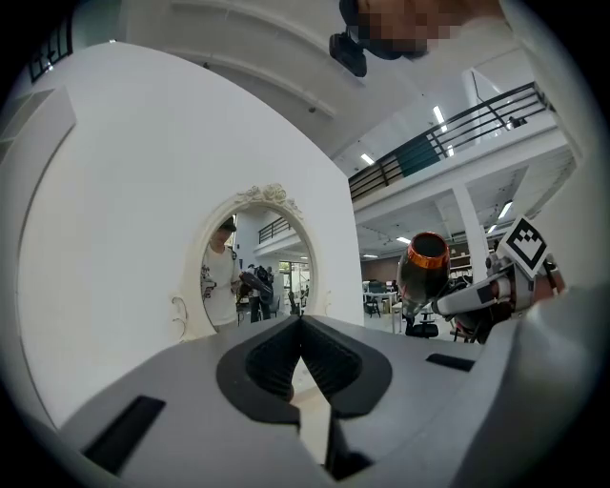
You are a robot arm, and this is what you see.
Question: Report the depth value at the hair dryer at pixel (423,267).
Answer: 0.159 metres

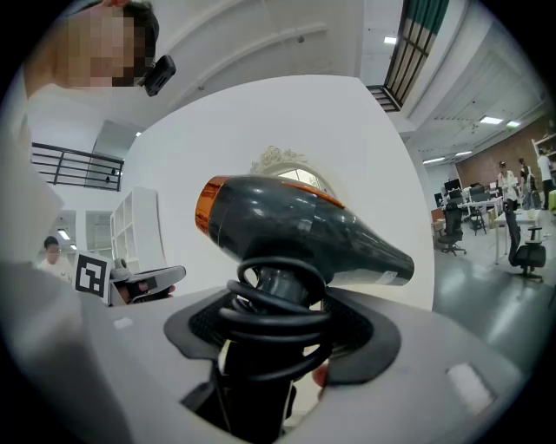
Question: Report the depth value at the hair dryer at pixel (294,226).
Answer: 0.078 metres

